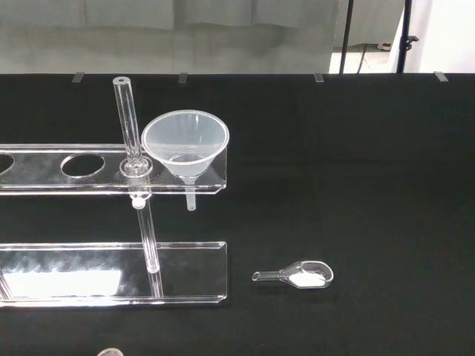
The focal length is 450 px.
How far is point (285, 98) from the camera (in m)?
0.969
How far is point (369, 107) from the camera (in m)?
0.945
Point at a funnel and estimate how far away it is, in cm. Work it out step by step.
Pixel: (184, 143)
Endpoints: (167, 169), (226, 126)
Span in pixels = √((226 - 167)² + (169 - 126)²) = 73 px
Real span ≈ 7.6 cm
Depth = focal length × real span / span in pixels = 450 × 7.6 / 73 = 46.8 cm
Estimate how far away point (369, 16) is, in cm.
254.5
